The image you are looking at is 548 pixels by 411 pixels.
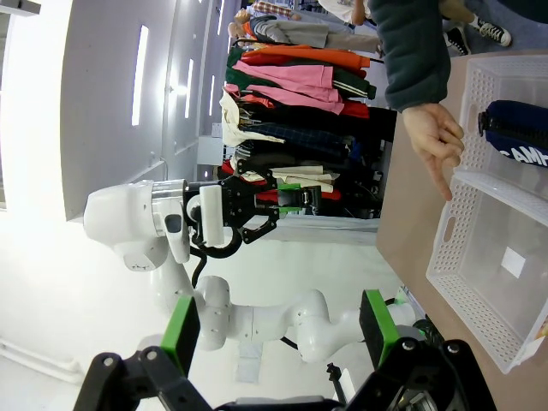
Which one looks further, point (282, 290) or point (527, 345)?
point (282, 290)

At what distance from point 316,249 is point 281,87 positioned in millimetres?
1028

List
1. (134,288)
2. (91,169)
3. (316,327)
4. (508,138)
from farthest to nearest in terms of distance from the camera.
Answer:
(91,169), (134,288), (316,327), (508,138)

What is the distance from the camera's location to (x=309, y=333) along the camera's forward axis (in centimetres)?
84.6

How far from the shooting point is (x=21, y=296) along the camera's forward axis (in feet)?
5.902

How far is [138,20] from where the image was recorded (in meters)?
2.325

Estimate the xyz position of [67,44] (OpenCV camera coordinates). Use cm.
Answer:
(-132.1, -104.9, 143.8)

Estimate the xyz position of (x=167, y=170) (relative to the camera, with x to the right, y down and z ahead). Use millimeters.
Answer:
(-1418, -523, 3872)

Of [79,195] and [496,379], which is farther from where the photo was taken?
[79,195]

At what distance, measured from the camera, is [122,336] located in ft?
6.296

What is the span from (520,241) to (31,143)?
2386 mm

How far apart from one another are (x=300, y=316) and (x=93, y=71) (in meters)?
2.164

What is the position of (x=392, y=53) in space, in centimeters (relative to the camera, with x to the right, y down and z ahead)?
(16.5, -22.3, 38.0)

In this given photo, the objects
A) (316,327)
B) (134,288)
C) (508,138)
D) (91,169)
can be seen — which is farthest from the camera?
(91,169)

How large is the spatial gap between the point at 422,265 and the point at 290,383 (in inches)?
82.68

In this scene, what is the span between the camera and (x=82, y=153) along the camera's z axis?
1907 mm

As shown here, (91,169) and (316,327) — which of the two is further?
(91,169)

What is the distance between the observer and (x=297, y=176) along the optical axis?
195.0 cm

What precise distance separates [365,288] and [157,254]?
1.880 metres

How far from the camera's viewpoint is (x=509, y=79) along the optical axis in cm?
39.7

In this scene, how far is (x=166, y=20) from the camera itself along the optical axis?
299.1 cm

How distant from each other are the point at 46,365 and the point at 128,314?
103.1 centimetres

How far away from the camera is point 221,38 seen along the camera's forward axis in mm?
5372
